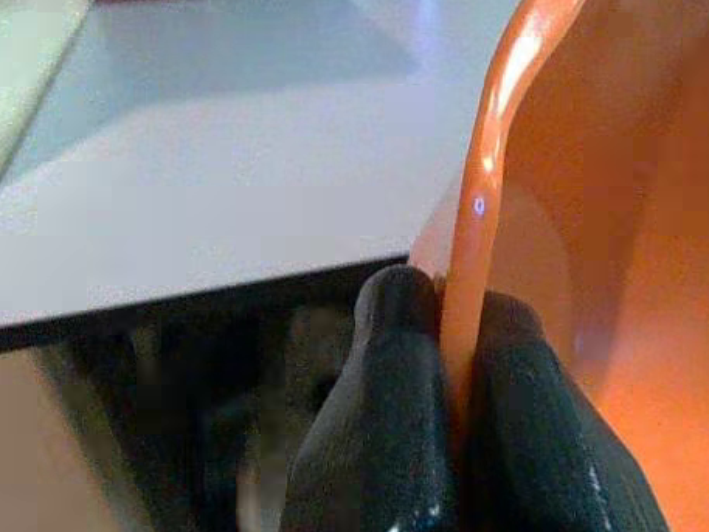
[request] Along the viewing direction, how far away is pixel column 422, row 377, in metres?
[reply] Around 0.069 m.
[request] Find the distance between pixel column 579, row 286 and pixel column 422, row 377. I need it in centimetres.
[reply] It's about 14.3 cm.
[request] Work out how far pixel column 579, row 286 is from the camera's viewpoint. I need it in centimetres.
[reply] Its depth is about 19.6 cm.
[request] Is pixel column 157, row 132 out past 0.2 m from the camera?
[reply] Yes.
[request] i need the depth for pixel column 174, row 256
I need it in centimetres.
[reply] Maybe 32.5 cm.
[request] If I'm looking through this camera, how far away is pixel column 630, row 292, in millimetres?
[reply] Pixel column 630, row 292 sits about 201 mm away.
